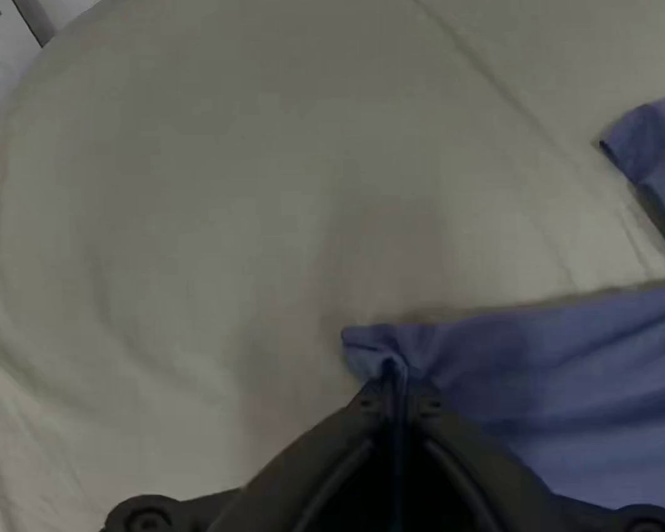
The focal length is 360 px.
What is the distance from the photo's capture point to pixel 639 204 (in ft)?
0.38

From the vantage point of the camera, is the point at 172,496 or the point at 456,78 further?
the point at 456,78

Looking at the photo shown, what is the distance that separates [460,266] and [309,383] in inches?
2.73

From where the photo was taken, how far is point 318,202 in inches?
6.01

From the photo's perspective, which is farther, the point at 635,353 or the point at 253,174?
the point at 253,174

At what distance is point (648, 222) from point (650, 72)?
0.13 m

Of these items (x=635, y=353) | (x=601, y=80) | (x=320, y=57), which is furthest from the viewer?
(x=320, y=57)

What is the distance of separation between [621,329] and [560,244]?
43 mm

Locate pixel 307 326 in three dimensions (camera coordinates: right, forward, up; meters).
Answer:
(-0.010, 0.131, -0.022)

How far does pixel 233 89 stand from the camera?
0.21 meters

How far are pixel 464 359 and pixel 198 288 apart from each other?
112 mm

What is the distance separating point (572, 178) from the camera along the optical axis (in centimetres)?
12.7

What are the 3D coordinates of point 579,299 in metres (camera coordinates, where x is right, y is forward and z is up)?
(0.089, 0.108, -0.014)

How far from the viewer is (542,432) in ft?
0.34

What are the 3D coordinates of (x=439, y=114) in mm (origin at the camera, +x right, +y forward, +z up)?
(51, 159, 75)

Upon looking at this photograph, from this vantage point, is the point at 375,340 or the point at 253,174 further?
the point at 253,174

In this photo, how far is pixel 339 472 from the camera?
0.234 feet

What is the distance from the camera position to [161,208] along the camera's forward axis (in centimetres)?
17.8

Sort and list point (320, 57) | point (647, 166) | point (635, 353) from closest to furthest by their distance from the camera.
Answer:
point (635, 353) < point (647, 166) < point (320, 57)

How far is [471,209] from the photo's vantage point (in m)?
0.13

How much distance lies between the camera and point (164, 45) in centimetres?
29.2

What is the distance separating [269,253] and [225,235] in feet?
0.09

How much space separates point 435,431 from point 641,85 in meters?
0.23
